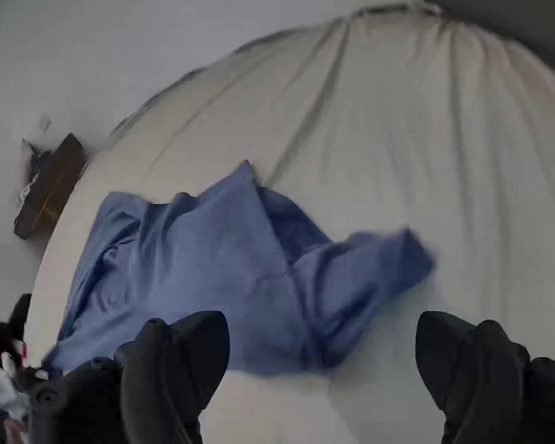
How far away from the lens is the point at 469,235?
158 millimetres

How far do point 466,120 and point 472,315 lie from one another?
26.2cm

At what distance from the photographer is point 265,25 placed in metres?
0.805

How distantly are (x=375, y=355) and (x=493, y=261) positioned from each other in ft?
0.440

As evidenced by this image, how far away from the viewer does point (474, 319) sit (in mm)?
124

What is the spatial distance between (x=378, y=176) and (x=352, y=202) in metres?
0.044

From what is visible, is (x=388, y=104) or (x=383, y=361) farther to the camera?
(x=388, y=104)

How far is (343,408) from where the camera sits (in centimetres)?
13.4

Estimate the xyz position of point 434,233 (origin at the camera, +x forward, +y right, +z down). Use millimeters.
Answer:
(176, 143, 12)

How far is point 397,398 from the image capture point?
0.122 meters

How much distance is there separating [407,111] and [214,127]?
0.383 m

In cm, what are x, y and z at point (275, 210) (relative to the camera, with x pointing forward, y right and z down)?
(24.1, -0.2, -1.2)

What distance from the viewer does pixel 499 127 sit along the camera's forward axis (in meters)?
0.188

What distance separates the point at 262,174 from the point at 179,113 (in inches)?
21.04

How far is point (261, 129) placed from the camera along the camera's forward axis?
1.240 ft

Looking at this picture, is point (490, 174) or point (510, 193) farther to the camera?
point (490, 174)

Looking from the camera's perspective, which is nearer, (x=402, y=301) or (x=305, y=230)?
(x=402, y=301)

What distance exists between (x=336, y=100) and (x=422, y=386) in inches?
15.89

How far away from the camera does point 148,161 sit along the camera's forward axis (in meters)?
0.531

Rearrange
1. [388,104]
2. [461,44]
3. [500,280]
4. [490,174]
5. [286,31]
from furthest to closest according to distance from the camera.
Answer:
[286,31] → [461,44] → [388,104] → [490,174] → [500,280]

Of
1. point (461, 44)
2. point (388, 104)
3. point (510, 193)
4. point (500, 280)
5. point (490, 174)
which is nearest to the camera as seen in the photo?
point (500, 280)

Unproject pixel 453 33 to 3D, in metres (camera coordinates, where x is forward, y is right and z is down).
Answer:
(0.387, 0.506, -0.590)

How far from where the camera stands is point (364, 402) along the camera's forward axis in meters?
0.131
